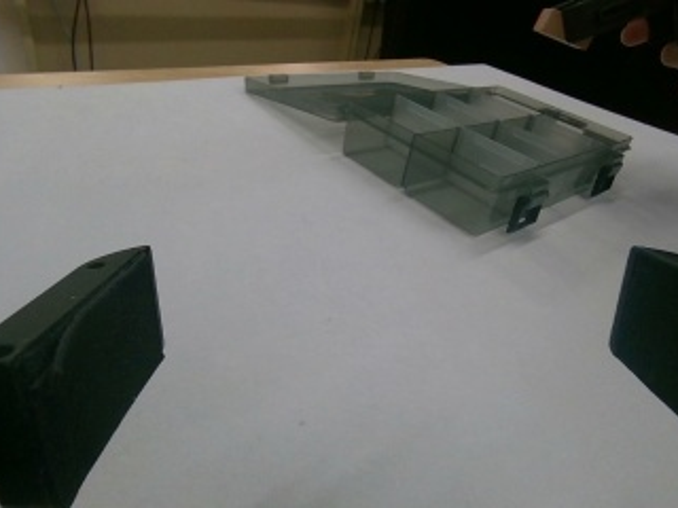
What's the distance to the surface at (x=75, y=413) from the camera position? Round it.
0.06 m
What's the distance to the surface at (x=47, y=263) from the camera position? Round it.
0.20 m
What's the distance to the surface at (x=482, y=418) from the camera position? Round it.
0.17 m
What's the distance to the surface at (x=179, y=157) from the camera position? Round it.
0.30 m
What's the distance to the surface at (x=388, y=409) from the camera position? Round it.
0.17 m
